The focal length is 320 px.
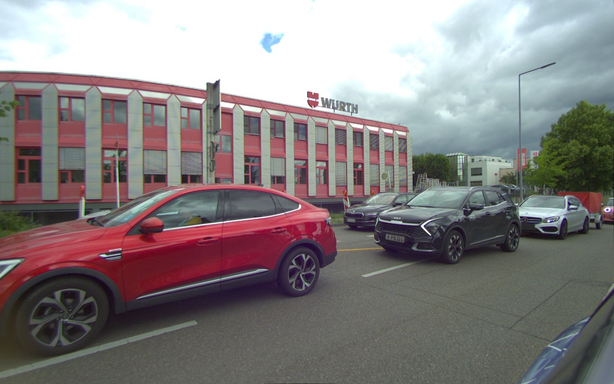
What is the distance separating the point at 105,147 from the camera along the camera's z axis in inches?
726

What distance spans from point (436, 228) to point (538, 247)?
4283mm

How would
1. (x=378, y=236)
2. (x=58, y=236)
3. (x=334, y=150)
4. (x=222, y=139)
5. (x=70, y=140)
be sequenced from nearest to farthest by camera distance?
(x=58, y=236) → (x=378, y=236) → (x=70, y=140) → (x=222, y=139) → (x=334, y=150)

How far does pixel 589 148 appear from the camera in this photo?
104 feet

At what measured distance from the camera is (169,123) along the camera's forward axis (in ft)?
65.0

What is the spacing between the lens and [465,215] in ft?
22.6

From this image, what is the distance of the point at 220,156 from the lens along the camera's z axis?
21620mm

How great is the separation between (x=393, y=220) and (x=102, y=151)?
18.0m

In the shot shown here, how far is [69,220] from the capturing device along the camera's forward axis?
13.0 feet

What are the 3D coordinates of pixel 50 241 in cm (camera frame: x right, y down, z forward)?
(-233, 47, 293)

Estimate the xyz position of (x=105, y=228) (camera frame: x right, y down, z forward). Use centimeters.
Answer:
(-198, 39, 319)

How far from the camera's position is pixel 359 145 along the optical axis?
1149 inches

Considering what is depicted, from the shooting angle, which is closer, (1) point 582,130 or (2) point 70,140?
(2) point 70,140

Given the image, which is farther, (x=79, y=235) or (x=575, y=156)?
(x=575, y=156)

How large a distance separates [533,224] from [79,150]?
22.0 metres

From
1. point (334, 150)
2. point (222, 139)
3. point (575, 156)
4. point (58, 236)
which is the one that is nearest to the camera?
point (58, 236)

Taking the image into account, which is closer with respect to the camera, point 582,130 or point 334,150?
point 334,150

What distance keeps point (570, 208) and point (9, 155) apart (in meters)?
26.4

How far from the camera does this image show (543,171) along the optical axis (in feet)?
95.9

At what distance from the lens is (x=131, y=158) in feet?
61.9

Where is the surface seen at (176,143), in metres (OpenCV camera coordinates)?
(-7.97, -2.74, 19.99)

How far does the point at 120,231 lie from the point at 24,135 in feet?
66.1

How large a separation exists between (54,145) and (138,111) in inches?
187
